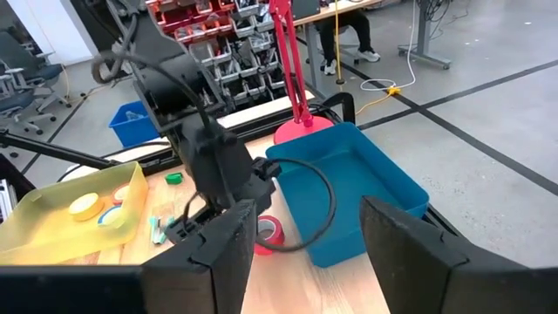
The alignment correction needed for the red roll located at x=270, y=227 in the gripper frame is 2.7cm left and 21.9cm down.
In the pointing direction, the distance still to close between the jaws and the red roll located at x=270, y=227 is 30.7cm.
